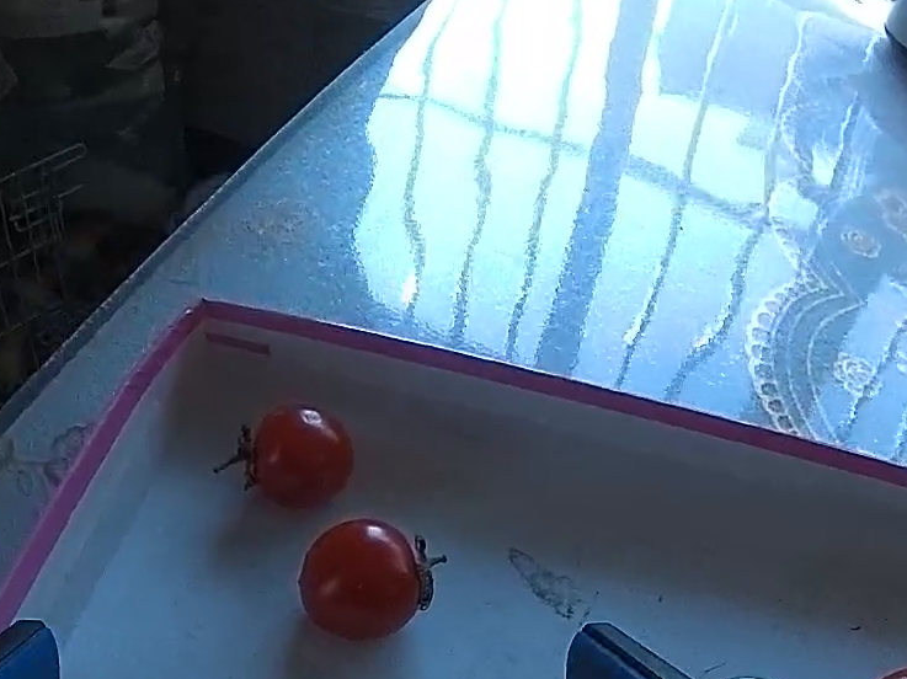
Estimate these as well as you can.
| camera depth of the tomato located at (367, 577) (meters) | 0.202 |
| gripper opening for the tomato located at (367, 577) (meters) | 0.030 |
